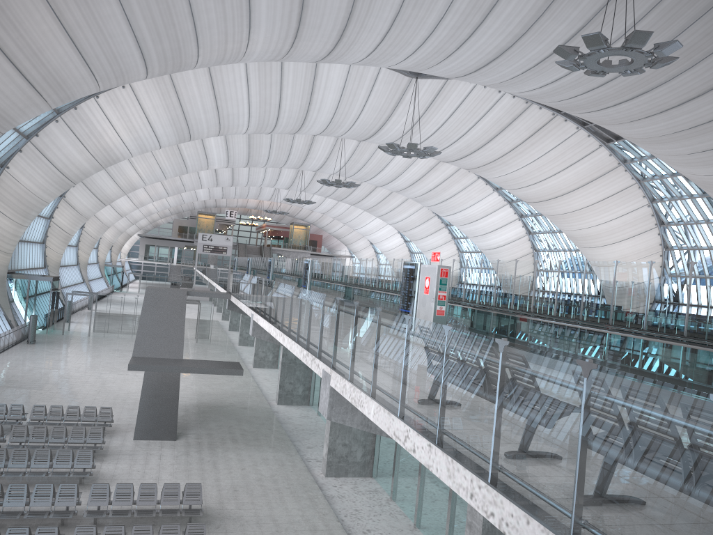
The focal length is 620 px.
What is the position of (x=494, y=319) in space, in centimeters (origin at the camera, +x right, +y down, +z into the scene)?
(316, 119, 1411)

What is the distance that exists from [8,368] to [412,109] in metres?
29.0

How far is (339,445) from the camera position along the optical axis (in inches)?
773

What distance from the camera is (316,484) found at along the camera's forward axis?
60.8 ft

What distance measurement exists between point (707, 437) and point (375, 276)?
25.1 m

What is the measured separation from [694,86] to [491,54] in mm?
9557

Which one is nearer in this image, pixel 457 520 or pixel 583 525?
pixel 583 525

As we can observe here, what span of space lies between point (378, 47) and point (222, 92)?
14.5 meters

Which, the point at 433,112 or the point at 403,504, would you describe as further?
the point at 433,112

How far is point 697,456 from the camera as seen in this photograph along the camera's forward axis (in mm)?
2776

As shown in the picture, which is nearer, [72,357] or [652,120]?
[652,120]

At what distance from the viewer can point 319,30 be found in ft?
83.8

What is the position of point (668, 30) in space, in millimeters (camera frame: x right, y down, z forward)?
(12972, -9870, 25706)

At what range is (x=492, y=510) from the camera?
4.44 meters

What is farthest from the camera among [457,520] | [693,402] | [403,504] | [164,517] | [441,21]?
[441,21]

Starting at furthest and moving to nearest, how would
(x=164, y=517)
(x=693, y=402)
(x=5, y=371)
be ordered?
(x=5, y=371), (x=164, y=517), (x=693, y=402)

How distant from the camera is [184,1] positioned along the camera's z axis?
71.5ft

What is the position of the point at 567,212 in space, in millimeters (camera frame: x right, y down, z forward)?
(17332, -4540, 50643)

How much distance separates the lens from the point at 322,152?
198 ft

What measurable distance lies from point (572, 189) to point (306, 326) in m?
41.6

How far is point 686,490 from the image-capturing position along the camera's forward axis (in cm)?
282

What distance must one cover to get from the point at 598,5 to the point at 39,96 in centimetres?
2213

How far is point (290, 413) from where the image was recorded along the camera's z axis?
90.7 feet
